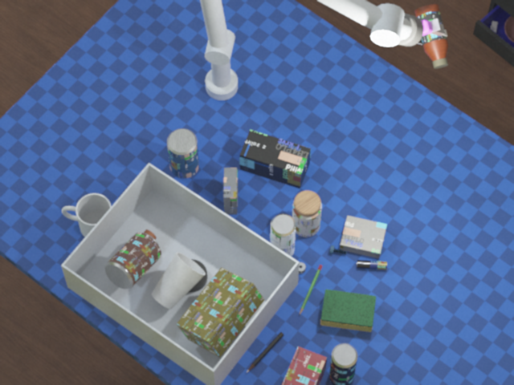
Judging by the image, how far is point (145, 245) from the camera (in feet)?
10.346

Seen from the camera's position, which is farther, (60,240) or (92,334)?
(92,334)

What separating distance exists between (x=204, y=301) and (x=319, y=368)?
277 millimetres

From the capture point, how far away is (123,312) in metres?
3.111

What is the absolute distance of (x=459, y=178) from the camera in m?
3.354

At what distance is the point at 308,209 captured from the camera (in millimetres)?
3190

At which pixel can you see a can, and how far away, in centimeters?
(132, 261), 312.4 centimeters

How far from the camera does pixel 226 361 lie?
3.075m

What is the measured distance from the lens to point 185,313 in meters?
3.124

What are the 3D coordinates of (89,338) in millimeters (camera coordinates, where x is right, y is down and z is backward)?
(-442, 387, -3937)

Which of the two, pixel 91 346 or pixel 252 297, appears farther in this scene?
pixel 91 346

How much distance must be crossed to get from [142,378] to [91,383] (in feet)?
0.433

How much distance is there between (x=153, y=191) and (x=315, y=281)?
42.0cm

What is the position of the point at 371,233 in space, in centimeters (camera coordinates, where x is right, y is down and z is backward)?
(25.0, 9.1, -326.4)

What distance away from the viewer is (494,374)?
314.9 cm

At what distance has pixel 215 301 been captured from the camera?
3112 millimetres

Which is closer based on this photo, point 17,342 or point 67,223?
point 67,223

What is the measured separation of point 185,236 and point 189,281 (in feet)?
0.539
